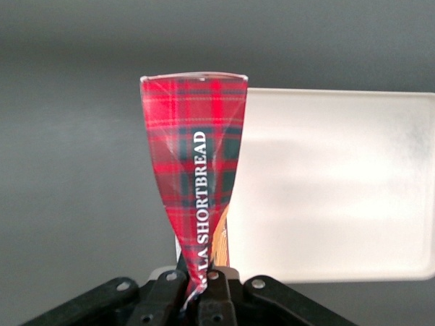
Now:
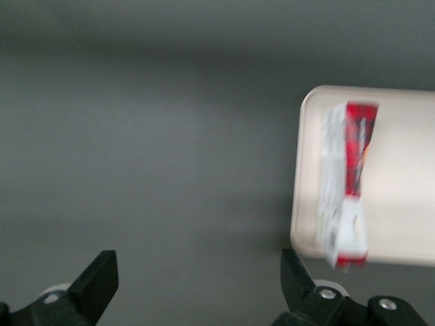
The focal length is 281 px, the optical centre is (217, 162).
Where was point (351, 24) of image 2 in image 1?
[240, 7]
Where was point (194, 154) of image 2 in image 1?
[67, 167]
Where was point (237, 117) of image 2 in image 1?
[114, 121]
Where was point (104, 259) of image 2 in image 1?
on the gripper
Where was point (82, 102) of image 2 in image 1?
out of view
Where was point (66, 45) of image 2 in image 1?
out of view
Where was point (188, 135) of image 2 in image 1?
[58, 146]
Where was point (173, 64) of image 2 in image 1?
[31, 60]
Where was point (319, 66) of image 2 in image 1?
[206, 56]
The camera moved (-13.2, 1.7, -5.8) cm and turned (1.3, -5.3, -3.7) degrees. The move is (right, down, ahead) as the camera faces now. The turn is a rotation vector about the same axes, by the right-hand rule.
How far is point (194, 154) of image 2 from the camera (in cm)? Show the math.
Same point in image 1: (67, 167)
Lens distortion: small
Corrected for the turn = (67, 167) rotated by (-1.3, 5.3, 3.7) degrees = (99, 165)
Disparity in x = 99 - 194 = -95 px
Pixels from centre = 99 - 217 = -118 px
Depth = (focal length · move right - pixels from centre · move ahead) / disparity = (281 · (-13.2) - (-118) · (-5.8)) / (-95) = (-3709.2 - 684.4) / (-95) = -4393.6 / (-95) = 46.2 cm
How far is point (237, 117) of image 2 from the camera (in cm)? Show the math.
Same point in image 1: (114, 121)
Lens distortion: small
Corrected for the turn = (114, 121) rotated by (-1.3, 5.3, 3.7) degrees = (145, 123)
Disparity in x = 145 - 237 = -92 px
Pixels from centre = 145 - 217 = -72 px
Depth = (focal length · move right - pixels from centre · move ahead) / disparity = (281 · (-13.2) - (-72) · (-5.8)) / (-92) = (-3709.2 - 417.6) / (-92) = -4126.8 / (-92) = 44.9 cm
